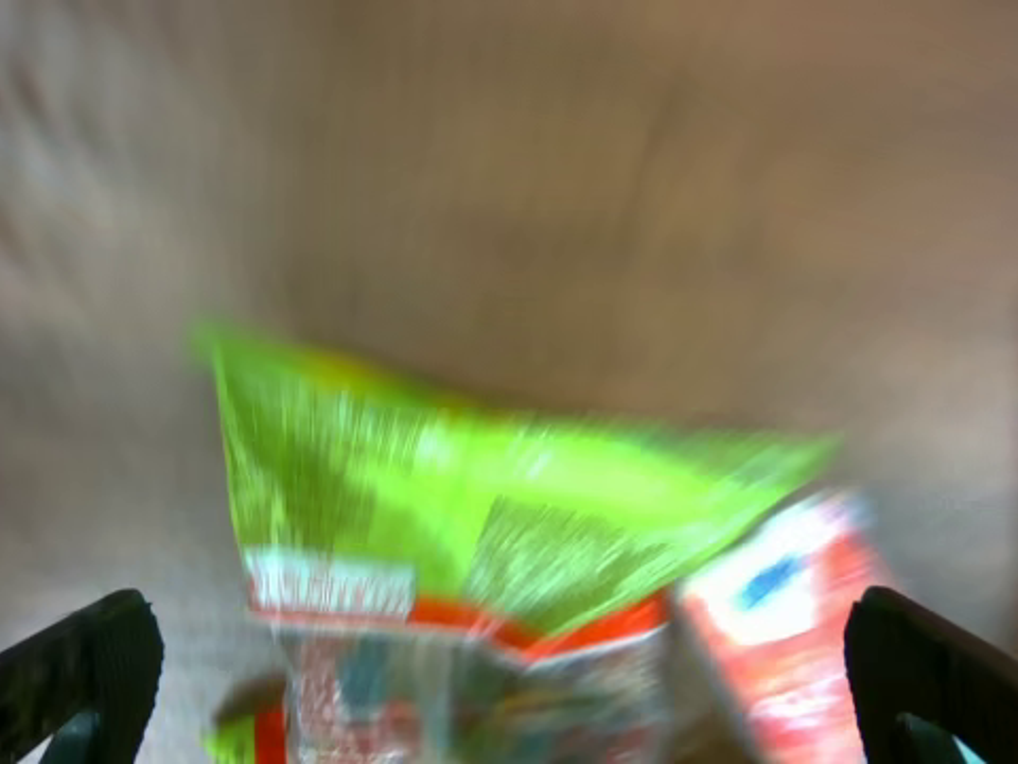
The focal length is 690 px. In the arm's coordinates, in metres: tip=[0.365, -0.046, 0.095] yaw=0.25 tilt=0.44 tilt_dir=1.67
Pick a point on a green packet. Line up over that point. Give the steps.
Green packet: at (461, 510)
Spot straight below the gripper: (480, 507)
Error right in the image ≈ -0.005 m
Error up in the image ≈ -0.001 m
Image right, in the arm's axes = (cos(yaw), sin(yaw)) = (cos(0.25), sin(0.25)) = (0.969, 0.247)
Image up, in the arm's axes = (-sin(yaw), cos(yaw)) = (-0.247, 0.969)
Move = error right * image right + error up * image up = -0.005 * (0.969, 0.247) + (-0.001) * (-0.247, 0.969) = (-0.005, -0.002) m
New position = tip + move = (0.365, -0.046) + (-0.005, -0.002) = (0.360, -0.048) m
Length of the move = sqrt((-0.005)^2 + (-0.002)^2) = 0.005 m
Lined up before moving (within 0.02 m)? 0.005 < 0.02, so yes
